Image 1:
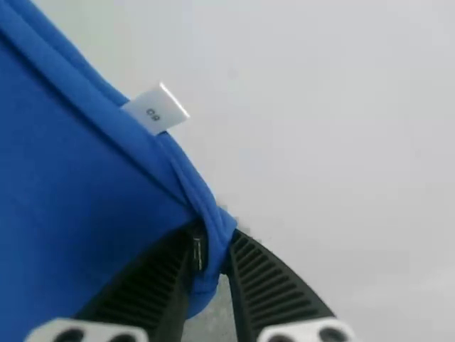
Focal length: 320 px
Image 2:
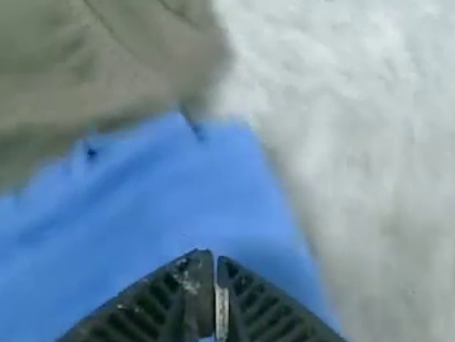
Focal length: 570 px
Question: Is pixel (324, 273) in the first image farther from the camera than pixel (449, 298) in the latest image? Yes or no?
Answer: yes

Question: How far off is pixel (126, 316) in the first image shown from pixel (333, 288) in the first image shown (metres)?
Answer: approximately 0.451 m

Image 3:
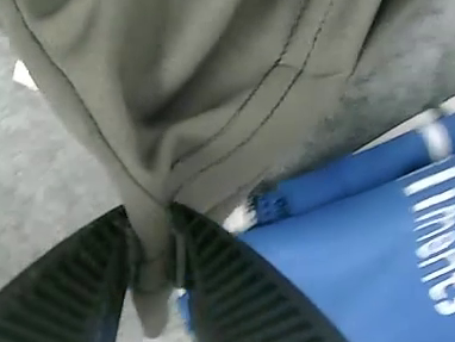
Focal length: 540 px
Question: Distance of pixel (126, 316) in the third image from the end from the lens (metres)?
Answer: approximately 0.081 m

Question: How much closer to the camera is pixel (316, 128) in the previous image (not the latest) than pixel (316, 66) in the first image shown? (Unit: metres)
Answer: 0.139 m

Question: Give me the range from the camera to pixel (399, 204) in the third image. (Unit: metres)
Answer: approximately 0.176 m

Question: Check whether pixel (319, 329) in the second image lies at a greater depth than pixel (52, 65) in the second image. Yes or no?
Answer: no

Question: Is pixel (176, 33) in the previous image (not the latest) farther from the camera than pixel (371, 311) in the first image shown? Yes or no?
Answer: no

